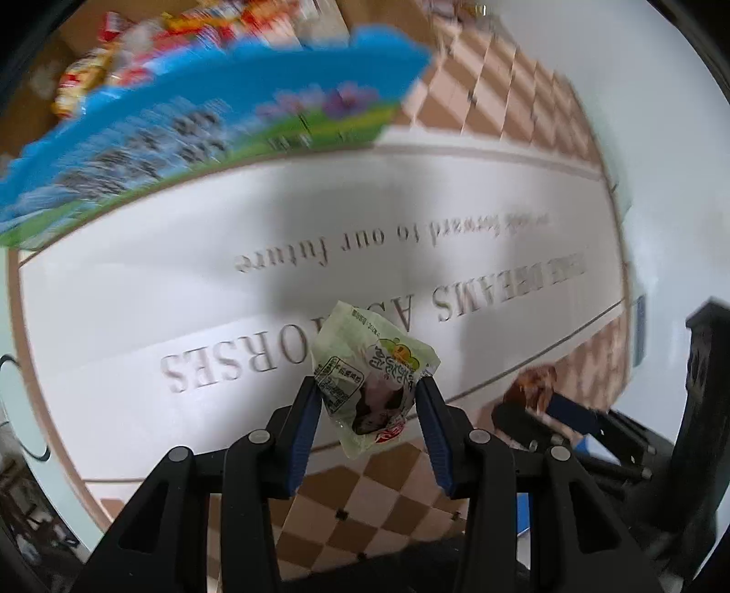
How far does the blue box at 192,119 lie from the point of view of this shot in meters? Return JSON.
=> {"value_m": 0.096}
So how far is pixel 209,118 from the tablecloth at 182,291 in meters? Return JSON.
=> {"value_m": 0.108}
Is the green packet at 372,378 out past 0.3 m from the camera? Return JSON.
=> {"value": false}
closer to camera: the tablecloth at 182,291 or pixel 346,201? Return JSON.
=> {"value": "tablecloth at 182,291"}
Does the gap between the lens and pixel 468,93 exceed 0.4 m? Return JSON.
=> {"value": false}
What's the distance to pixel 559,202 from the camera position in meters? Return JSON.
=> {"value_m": 0.257}
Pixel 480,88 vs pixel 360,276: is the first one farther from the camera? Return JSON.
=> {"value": true}
